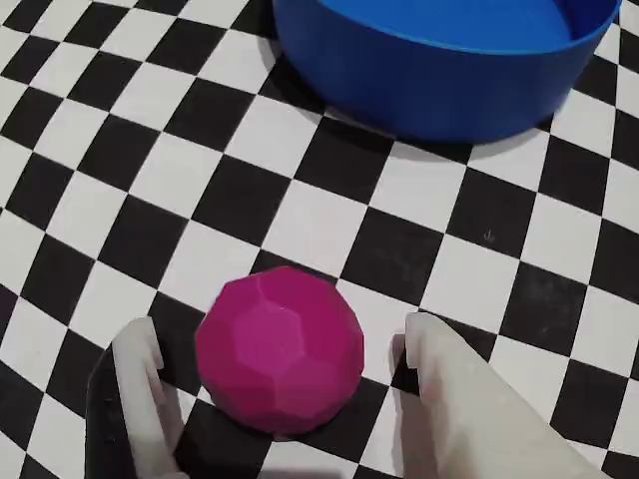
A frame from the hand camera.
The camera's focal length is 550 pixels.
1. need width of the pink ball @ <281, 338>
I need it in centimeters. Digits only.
3.1
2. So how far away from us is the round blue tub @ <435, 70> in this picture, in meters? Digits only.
0.113
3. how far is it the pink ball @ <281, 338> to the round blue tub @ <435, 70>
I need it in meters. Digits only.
0.065
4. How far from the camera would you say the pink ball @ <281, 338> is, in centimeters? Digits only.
9.3
